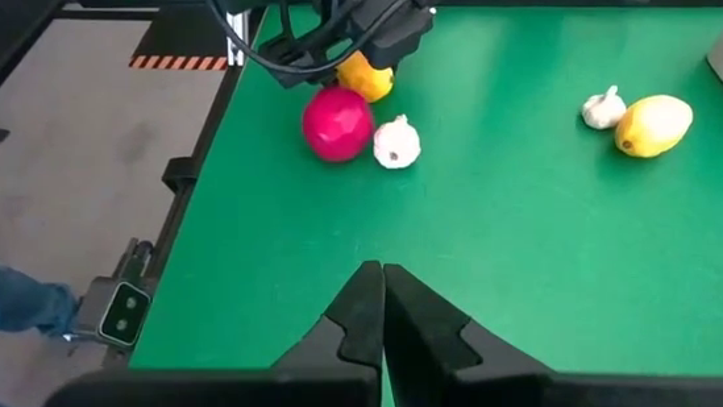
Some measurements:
Not the length, the width: how wide is the red fruit, in cm?
Answer:
Width-wise, the red fruit comes in at 6 cm.
How wide is the garlic bulb from the gripper's point of view, in cm?
Answer:
For the garlic bulb, the width is 5 cm.
